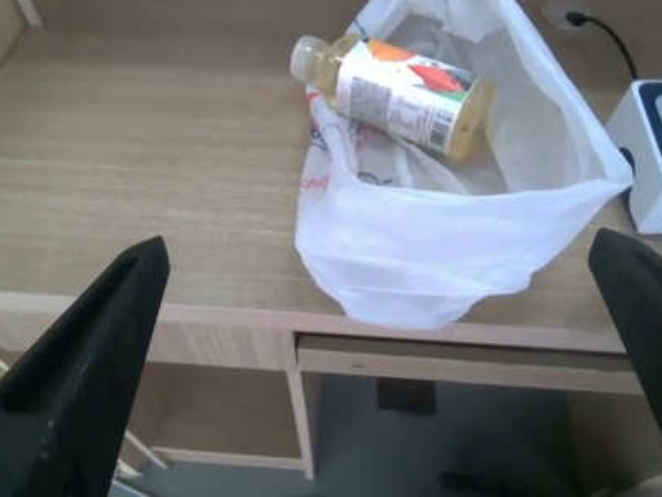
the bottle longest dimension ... 0.171 meters
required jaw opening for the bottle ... 0.062 meters
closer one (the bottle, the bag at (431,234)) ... the bag
